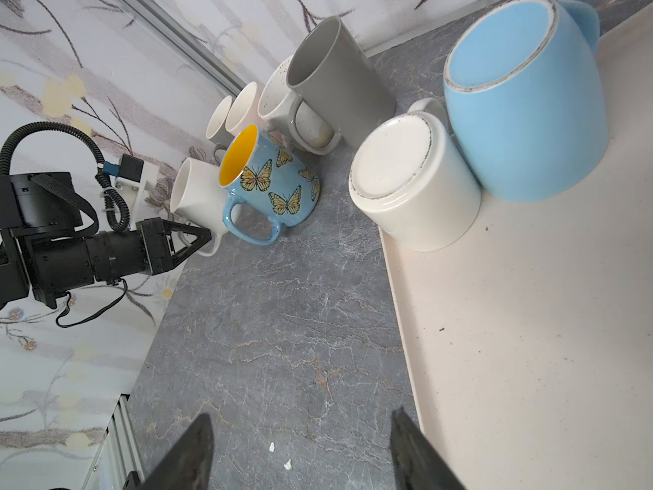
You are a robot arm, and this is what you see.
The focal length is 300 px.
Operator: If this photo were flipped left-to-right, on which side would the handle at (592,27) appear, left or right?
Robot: left
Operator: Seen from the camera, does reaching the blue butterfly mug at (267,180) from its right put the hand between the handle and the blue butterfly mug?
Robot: yes
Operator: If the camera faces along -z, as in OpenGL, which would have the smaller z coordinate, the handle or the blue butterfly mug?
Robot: the blue butterfly mug
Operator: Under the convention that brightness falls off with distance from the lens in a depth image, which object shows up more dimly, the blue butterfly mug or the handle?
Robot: the blue butterfly mug
